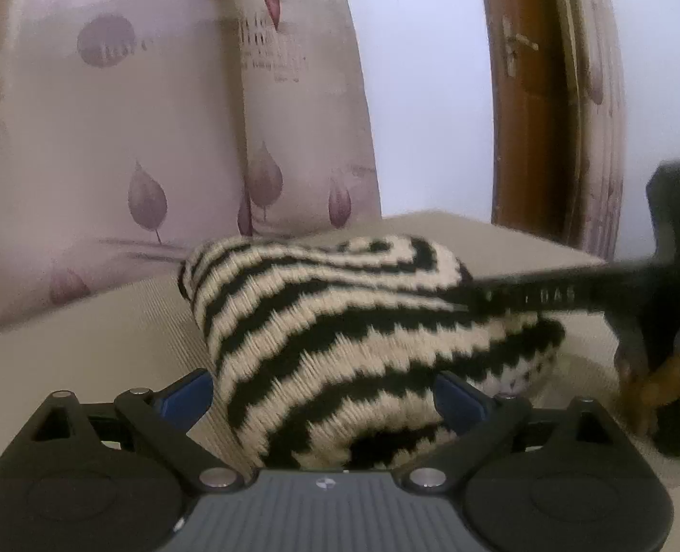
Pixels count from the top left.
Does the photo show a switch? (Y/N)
N
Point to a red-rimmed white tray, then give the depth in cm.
I can't answer that: there isn't a red-rimmed white tray in the photo.
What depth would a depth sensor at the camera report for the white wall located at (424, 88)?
It's about 61.5 centimetres away.
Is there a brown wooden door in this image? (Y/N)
Y
